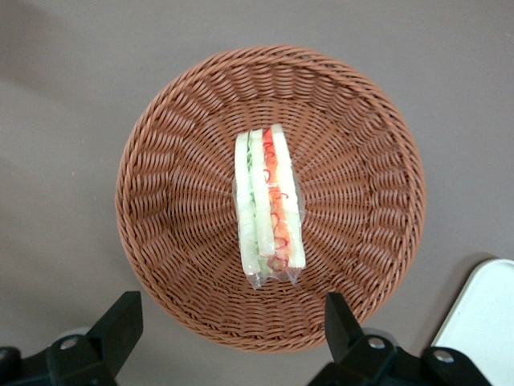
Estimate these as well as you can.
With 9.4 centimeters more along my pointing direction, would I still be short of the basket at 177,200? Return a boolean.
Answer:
true
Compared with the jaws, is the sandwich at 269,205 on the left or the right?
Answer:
right
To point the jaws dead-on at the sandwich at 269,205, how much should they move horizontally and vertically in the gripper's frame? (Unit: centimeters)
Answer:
right: 2.1 centimeters; up: 3.3 centimeters
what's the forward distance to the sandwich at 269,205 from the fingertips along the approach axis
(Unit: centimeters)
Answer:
8.4 centimeters
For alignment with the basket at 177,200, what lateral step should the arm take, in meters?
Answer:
left: 0.076 meters
